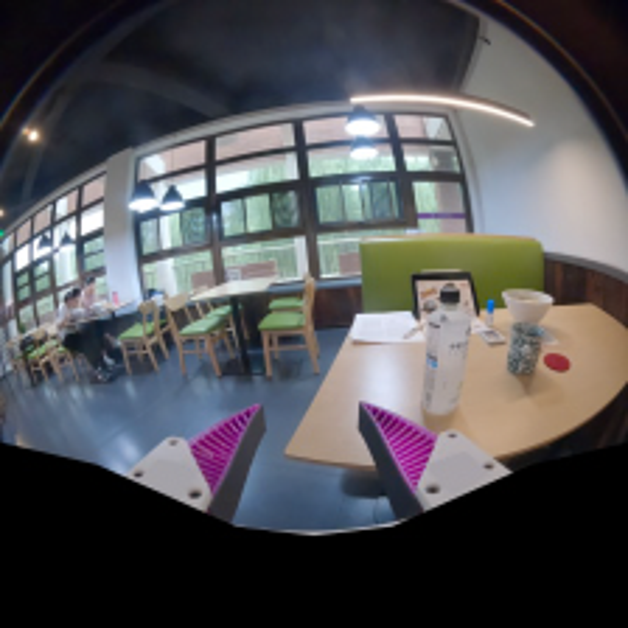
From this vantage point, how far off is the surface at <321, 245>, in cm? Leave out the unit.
320.1
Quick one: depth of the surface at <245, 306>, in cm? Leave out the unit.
304.8
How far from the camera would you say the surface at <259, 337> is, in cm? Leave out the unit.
299.3
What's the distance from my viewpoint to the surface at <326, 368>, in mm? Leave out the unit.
2131
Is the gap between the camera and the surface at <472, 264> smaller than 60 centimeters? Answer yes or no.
no
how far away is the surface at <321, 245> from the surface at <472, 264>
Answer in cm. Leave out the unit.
224.6
